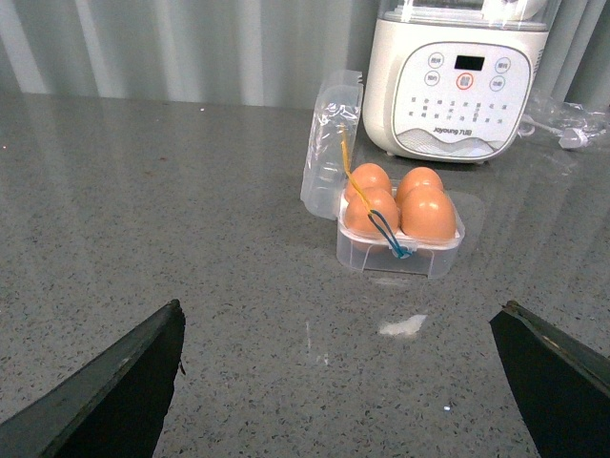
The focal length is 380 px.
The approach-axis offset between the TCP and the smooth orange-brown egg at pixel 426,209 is eighteen centimetres.
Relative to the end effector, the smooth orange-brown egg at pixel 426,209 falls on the right.
